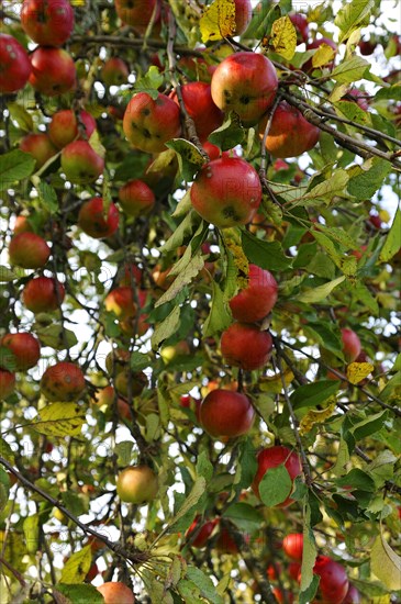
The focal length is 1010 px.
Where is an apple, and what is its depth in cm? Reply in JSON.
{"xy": [245, 86], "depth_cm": 109.1}
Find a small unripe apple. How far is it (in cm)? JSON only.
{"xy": [136, 484], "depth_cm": 130.6}
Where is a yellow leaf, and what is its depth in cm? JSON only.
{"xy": [283, 37], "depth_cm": 111.6}
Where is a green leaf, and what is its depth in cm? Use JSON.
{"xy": [275, 485], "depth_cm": 107.2}
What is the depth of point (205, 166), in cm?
100.0
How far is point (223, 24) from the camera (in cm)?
111.7
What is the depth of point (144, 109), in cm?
117.1
